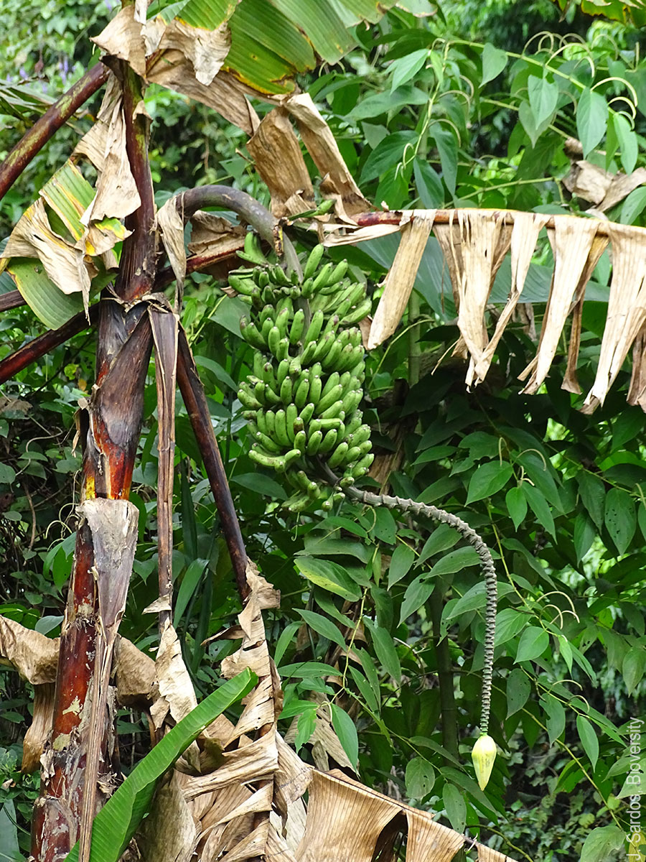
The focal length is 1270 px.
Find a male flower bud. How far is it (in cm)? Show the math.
Position in the image: (483, 758)
Endpoints: (481, 789), (486, 733)
Size in pixels = √((486 − 481)² + (789 − 733)²) = 56 px
True size ≈ 13.9 cm
Distance = focal length × true size ÷ size in pixels = 1270 × 13.9 ÷ 56 = 315.2 cm
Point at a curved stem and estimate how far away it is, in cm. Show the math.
Position in the image: (485, 569)
Endpoints: (324, 464), (487, 728)
Size in pixels = √((487 − 324)² + (728 − 464)²) = 310 px
True size ≈ 79.2 cm
Distance = focal length × true size ÷ size in pixels = 1270 × 79.2 ÷ 310 = 324.5 cm
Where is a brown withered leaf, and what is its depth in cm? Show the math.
Position in the image: (165, 441)
Endpoints: (162, 624), (176, 210)
Size in pixels = √((176 − 162)² + (624 − 210)²) = 414 px
True size ≈ 106.5 cm
Distance = focal length × true size ÷ size in pixels = 1270 × 106.5 ÷ 414 = 326.7 cm
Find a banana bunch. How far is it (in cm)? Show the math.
Position in the image: (304, 372)
Endpoints: (250, 233), (322, 507)
Size in pixels = √((322 − 250)² + (507 − 233)²) = 283 px
True size ≈ 71.8 cm
Distance = focal length × true size ÷ size in pixels = 1270 × 71.8 ÷ 283 = 322.2 cm
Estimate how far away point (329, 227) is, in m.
3.347
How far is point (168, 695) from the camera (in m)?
3.052
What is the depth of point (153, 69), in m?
3.326
